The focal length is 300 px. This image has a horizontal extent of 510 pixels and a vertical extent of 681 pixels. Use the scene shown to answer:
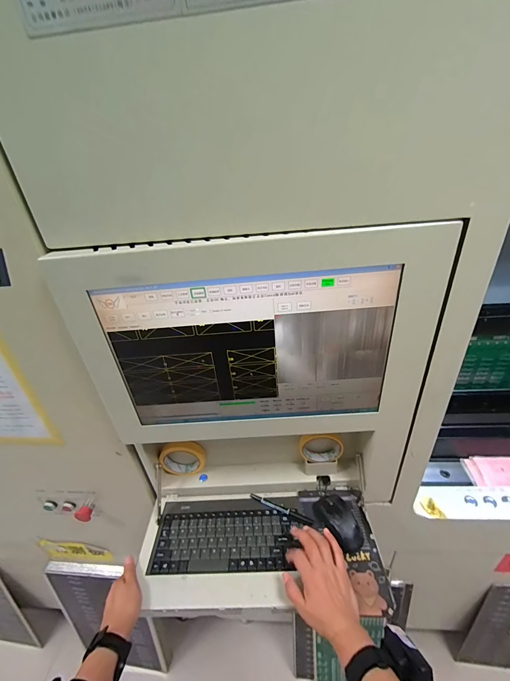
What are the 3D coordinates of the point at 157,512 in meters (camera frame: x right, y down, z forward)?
(-0.202, 0.355, 0.613)

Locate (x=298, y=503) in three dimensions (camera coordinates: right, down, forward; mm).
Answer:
(91, 341, 620)

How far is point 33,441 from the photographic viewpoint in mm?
577

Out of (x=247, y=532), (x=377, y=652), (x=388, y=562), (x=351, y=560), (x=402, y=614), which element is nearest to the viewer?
(x=377, y=652)

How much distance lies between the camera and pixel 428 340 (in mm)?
426

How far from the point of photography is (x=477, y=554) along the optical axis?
730 mm

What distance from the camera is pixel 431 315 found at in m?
0.408

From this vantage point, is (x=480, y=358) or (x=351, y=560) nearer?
(x=351, y=560)

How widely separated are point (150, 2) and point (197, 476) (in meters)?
0.724

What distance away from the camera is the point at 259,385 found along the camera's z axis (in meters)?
0.474

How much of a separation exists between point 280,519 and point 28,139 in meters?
0.714

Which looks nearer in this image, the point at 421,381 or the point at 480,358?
the point at 421,381

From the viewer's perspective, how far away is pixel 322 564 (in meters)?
0.474

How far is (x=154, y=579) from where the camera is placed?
0.522 meters

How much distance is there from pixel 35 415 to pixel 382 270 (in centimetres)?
62.8

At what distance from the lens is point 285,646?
0.988 metres

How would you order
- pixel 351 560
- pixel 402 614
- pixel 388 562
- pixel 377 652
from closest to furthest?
pixel 377 652 < pixel 351 560 < pixel 388 562 < pixel 402 614

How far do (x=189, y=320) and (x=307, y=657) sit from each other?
1.158m

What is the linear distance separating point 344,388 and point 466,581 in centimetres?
75.7

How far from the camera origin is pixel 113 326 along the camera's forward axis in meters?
0.419

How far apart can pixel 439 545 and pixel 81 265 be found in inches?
38.76

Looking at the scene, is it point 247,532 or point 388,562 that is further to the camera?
point 388,562

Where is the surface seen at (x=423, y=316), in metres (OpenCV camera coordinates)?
(0.233, -0.033, 0.410)
